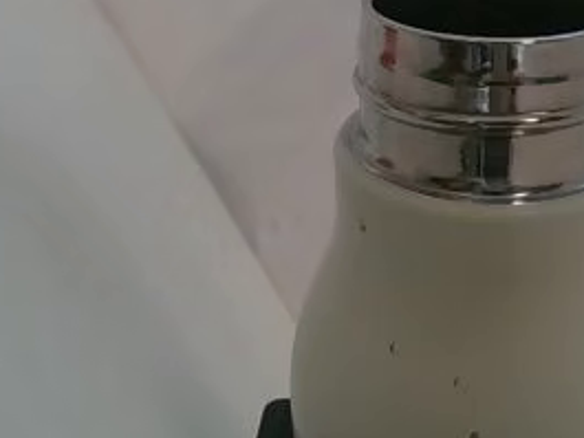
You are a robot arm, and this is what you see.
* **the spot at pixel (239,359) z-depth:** 0.470m
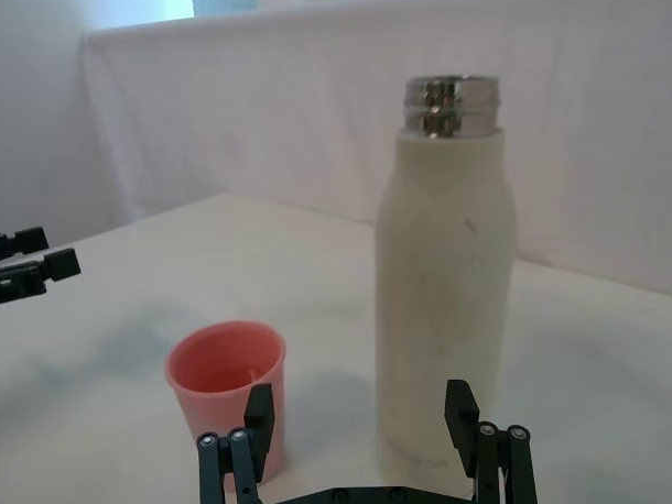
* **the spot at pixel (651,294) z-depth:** 0.444m
